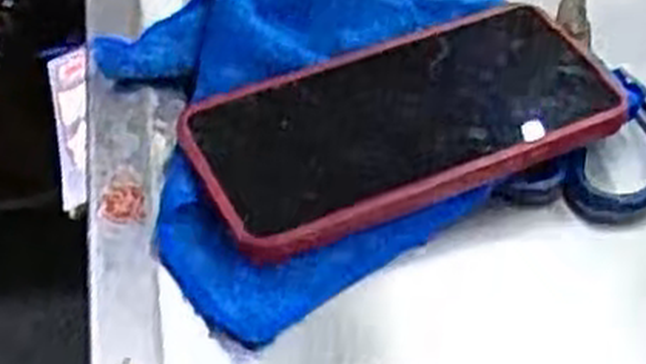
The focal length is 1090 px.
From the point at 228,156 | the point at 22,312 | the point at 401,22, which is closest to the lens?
the point at 228,156

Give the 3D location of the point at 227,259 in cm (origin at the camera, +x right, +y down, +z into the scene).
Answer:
(-3.3, 2.7, 39.0)

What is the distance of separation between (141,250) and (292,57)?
11.4 centimetres

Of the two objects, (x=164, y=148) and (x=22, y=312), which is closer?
(x=164, y=148)

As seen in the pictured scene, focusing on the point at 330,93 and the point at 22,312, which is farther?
the point at 22,312

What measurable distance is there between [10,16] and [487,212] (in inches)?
35.69

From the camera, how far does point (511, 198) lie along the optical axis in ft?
1.402

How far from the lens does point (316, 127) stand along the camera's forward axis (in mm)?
432

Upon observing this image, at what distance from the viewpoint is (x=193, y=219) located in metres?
0.401

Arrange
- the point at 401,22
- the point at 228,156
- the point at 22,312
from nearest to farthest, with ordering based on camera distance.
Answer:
the point at 228,156
the point at 401,22
the point at 22,312

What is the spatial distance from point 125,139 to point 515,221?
159 mm

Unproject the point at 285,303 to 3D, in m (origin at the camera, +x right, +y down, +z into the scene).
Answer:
(-0.013, 0.042, 0.386)

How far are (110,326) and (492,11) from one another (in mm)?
216

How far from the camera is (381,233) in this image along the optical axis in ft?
1.310

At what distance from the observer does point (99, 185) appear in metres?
0.423

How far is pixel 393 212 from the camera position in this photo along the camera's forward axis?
40.0 cm

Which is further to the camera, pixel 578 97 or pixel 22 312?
pixel 22 312

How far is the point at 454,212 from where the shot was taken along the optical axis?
1.373ft

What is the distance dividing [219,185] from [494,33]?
0.140 m

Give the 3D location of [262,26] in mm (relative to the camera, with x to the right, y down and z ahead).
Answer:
(-25, -66, 465)

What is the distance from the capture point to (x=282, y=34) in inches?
18.23

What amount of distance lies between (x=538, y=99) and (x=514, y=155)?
3.4 centimetres

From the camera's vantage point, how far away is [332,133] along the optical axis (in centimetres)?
43.1
